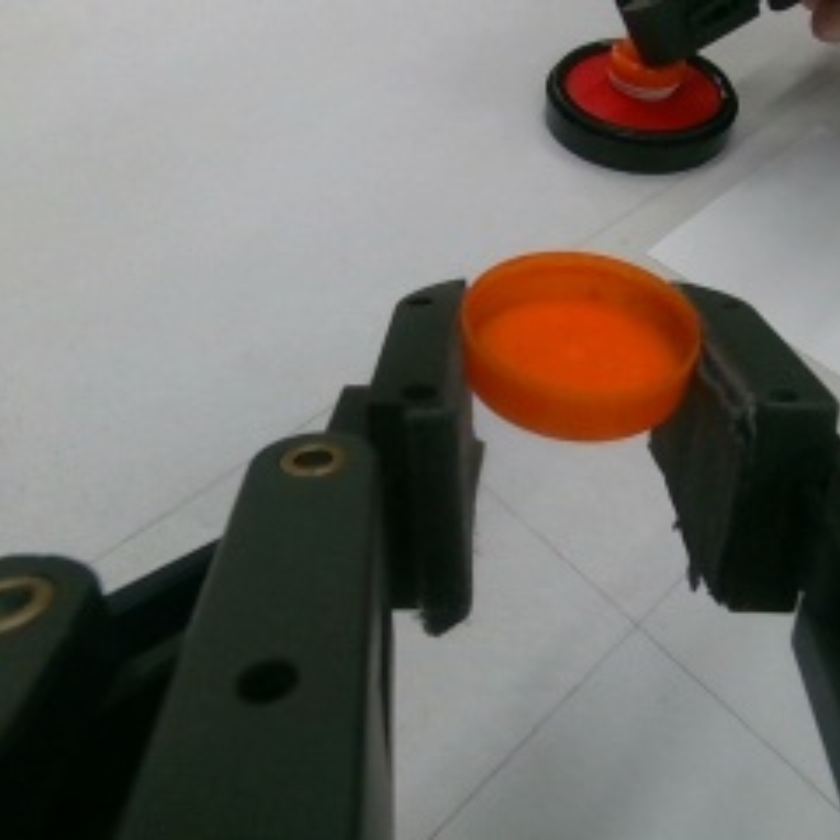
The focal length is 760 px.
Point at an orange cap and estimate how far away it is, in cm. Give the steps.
Location: (582, 344)
Endpoints: (467, 346), (701, 346)
Size in the image = 701 - 467 = 234 px
Physical size ≈ 3.2 cm
Distance = focal length × physical size / size in the image = 760 × 3.2 / 234 = 10.4 cm
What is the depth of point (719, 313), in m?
0.11
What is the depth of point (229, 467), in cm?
18.3
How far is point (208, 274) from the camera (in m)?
0.22
